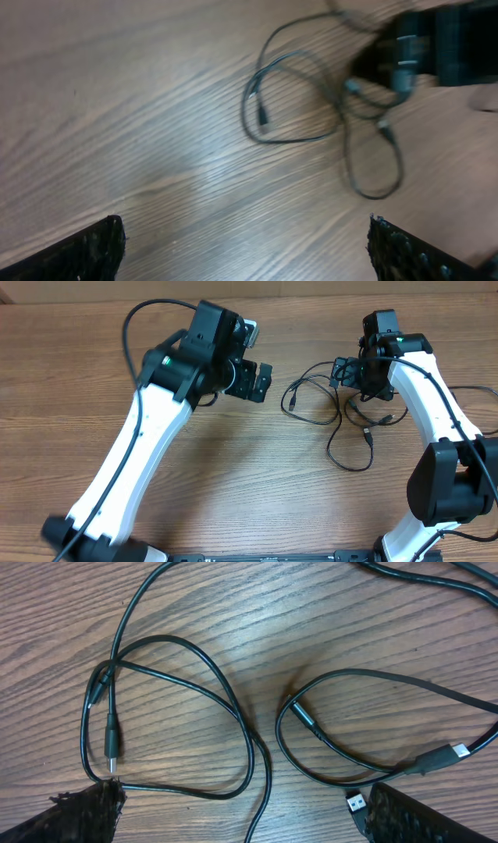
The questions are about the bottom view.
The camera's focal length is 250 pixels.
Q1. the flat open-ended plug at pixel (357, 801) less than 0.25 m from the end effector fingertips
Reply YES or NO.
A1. YES.

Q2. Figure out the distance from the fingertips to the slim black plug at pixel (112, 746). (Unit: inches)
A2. Distance is 6.4 in.

